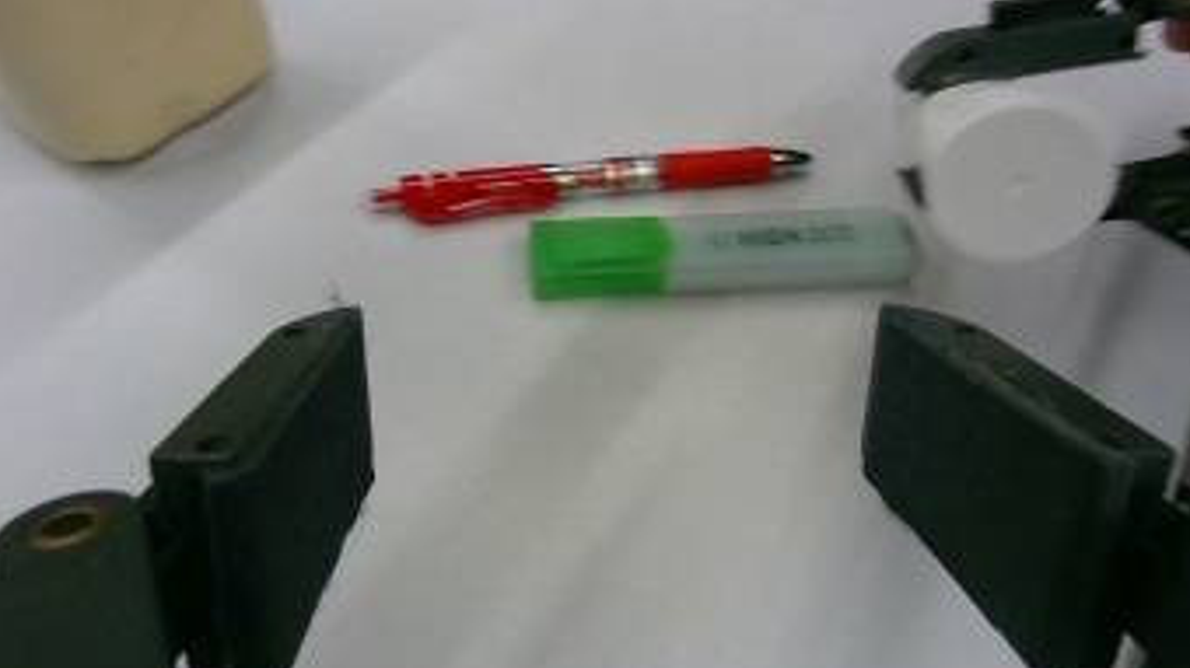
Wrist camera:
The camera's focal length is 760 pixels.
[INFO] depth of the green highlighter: 23 cm
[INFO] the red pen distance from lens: 25 cm
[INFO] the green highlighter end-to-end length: 12 cm
